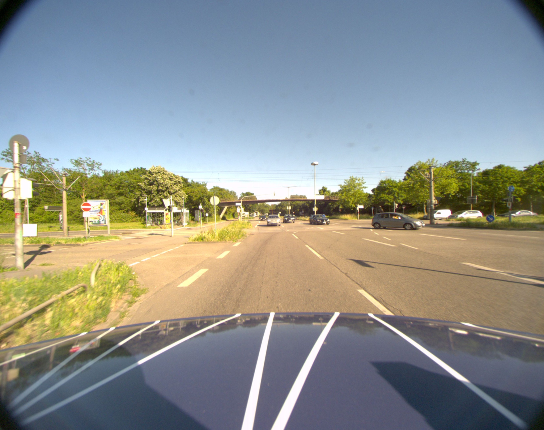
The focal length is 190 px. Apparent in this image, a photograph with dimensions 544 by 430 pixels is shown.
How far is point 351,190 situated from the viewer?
4606 centimetres

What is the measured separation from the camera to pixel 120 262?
7545mm

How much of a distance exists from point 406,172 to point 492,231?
6670 centimetres

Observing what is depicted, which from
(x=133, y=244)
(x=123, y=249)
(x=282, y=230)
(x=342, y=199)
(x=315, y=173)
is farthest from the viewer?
(x=342, y=199)

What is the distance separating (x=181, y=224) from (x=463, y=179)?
224ft

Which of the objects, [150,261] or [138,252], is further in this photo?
[138,252]

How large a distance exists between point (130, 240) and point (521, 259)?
70.0 feet

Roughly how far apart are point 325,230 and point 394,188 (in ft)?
142

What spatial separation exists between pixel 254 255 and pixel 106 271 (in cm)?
484

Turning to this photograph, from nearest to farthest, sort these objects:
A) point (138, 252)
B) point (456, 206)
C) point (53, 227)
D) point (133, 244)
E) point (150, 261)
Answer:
point (150, 261)
point (138, 252)
point (133, 244)
point (53, 227)
point (456, 206)

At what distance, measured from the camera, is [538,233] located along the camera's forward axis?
12458 millimetres

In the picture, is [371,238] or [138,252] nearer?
[138,252]

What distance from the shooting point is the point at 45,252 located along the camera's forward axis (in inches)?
397

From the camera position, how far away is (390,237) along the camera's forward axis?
1249 centimetres

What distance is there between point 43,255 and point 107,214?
5.86 meters

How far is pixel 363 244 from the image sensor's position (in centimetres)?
1009

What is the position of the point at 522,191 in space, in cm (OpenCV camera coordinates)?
(5521, -562, 4227)

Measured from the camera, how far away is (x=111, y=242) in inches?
523

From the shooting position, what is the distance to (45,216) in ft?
127

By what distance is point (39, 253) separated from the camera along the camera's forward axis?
9.61 m

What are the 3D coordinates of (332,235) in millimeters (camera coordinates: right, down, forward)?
(4584, 1406, 14724)

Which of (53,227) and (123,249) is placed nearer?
(123,249)

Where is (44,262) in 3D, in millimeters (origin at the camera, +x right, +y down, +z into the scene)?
(-9230, 1823, 7717)
